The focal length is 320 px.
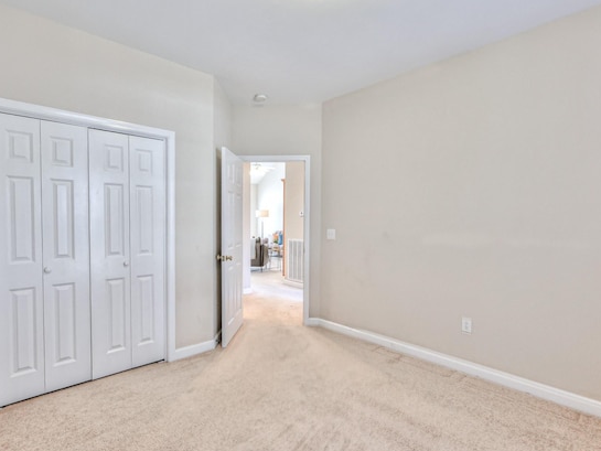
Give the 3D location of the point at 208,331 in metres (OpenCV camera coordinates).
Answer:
(-0.92, 1.05, 3.15)

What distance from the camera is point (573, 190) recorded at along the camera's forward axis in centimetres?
226

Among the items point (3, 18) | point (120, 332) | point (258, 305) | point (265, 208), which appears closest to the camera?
point (3, 18)

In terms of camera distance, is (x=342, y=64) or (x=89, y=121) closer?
(x=89, y=121)

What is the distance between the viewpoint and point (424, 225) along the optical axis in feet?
9.99

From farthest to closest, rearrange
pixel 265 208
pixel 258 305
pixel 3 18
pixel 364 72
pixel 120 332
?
pixel 265 208
pixel 258 305
pixel 364 72
pixel 120 332
pixel 3 18

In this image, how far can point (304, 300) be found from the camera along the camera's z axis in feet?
13.1

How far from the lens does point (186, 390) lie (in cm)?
236

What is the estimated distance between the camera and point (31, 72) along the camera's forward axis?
2.15 m

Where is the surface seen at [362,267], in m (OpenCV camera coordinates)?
(0.67, 0.46, 3.54)

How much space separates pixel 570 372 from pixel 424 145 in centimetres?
206

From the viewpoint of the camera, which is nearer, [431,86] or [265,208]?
[431,86]

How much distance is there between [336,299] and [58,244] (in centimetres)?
277

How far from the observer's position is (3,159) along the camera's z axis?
2.07 meters

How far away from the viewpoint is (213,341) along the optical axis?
3.17 m

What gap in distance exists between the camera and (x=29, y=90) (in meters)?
2.14

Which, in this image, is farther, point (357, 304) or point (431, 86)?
point (357, 304)

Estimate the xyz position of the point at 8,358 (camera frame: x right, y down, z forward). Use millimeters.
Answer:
(-1984, 906, 2097)

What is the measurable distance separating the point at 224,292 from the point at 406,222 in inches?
75.9

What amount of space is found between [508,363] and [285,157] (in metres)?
2.97

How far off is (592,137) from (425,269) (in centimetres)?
152

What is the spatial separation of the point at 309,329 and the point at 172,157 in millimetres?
2447

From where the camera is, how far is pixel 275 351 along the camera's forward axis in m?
3.13
